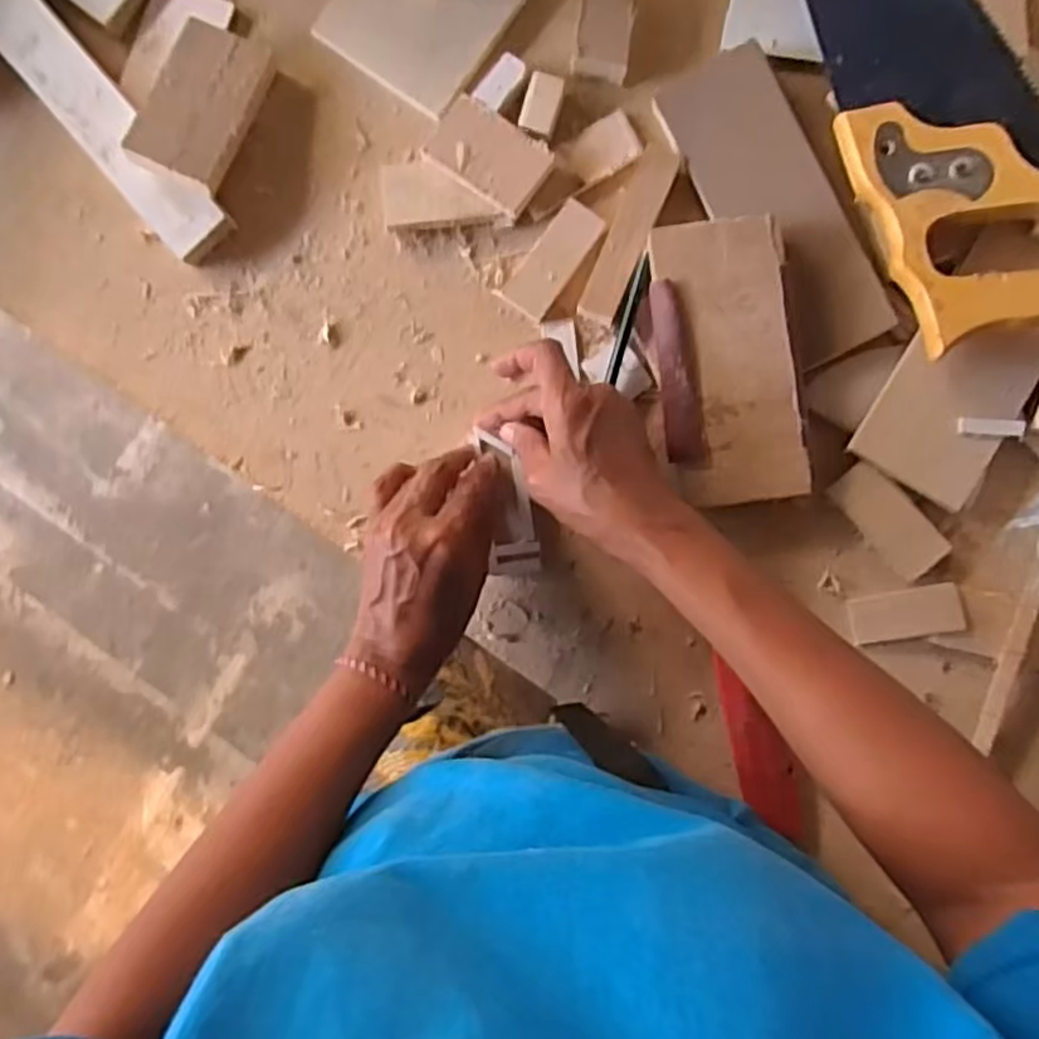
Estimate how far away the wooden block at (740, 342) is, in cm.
43.2
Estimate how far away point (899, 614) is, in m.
0.440
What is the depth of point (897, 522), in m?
0.435
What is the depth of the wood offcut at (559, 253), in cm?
45.8
